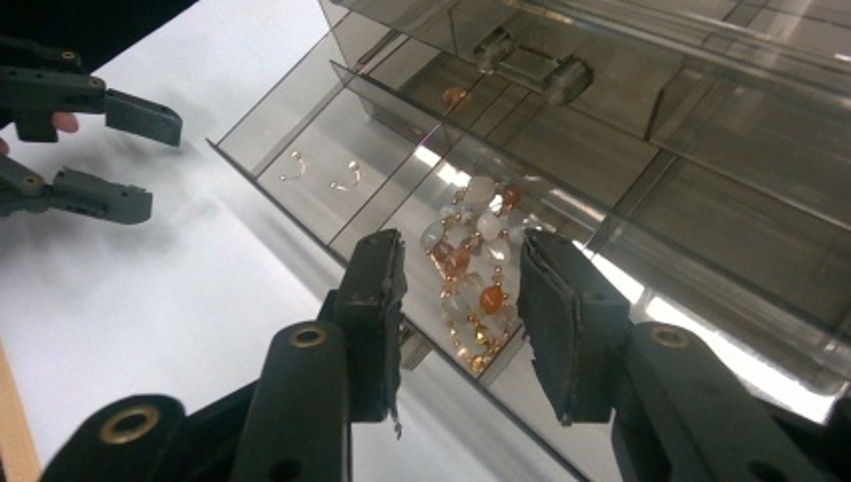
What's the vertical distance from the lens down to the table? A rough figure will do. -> Approx. 18cm.
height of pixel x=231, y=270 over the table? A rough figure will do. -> Approx. 0cm.
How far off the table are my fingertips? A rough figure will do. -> Approx. 8cm.
